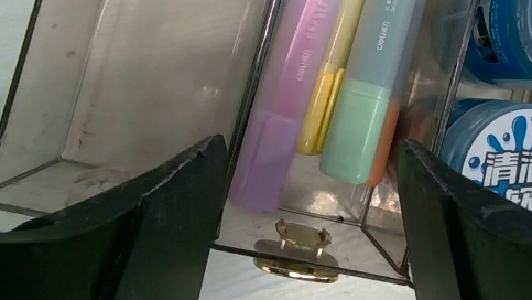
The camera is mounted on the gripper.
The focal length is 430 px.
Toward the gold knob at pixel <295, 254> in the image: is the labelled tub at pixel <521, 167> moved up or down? down
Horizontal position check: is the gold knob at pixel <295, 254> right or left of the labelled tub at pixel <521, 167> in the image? left
